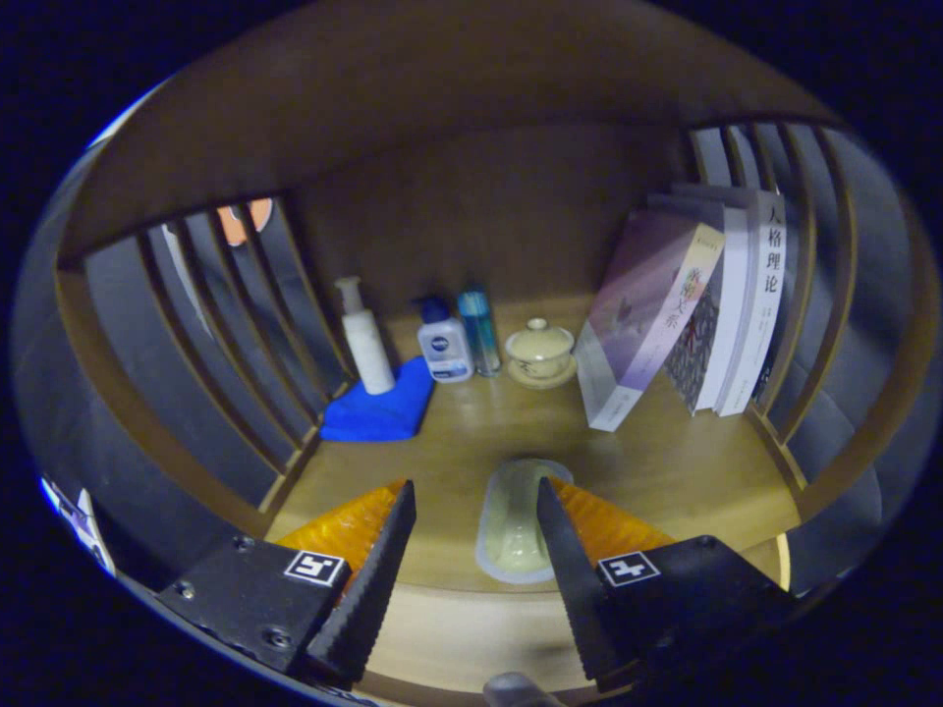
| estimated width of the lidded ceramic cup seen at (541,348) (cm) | 7.7 |
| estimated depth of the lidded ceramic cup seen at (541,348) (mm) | 366 |
